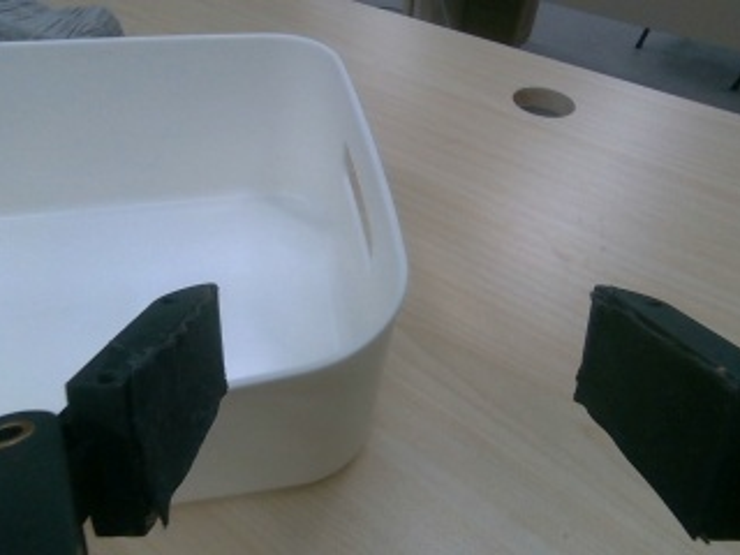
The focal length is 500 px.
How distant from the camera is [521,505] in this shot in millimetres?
193

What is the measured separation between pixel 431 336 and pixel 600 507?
0.098 meters

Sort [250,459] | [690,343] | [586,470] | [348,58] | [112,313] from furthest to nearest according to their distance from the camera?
[348,58] > [112,313] > [586,470] > [250,459] > [690,343]

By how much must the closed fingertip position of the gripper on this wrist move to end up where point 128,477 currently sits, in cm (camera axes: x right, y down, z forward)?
(-3.8, 1.8, -4.7)

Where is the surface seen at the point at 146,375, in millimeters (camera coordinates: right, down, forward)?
(-31, 14, 68)

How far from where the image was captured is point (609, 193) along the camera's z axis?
0.333 meters

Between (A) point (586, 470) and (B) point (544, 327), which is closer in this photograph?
(A) point (586, 470)

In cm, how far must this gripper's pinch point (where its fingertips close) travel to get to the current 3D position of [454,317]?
14.6

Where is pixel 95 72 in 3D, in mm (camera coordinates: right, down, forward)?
(-137, -102, 245)

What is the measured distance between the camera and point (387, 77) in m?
0.425

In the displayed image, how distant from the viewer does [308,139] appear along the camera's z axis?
0.281 metres

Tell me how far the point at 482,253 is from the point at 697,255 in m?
0.128

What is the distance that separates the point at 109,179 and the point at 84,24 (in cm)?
27.9

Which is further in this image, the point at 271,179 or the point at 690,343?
the point at 271,179

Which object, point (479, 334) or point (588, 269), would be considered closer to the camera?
point (479, 334)

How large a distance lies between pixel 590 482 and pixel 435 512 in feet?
0.212

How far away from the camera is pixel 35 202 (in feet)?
0.920

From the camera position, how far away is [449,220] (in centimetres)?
30.4

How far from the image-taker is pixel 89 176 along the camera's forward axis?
0.911ft

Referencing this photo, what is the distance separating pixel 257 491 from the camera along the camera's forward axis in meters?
0.185

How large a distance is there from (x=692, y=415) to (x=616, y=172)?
0.317 meters

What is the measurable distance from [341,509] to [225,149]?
0.200m

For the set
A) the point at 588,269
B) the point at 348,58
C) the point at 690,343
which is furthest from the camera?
the point at 348,58

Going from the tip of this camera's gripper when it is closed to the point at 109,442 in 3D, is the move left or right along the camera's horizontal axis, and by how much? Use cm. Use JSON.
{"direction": "left", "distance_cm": 3.9}

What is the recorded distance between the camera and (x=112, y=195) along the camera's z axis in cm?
28.7

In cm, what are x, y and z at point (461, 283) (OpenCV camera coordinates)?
(4.8, 0.3, 26.9)

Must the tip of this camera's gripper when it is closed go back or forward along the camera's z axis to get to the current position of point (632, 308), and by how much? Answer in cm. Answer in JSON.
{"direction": "back", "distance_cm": 2.8}
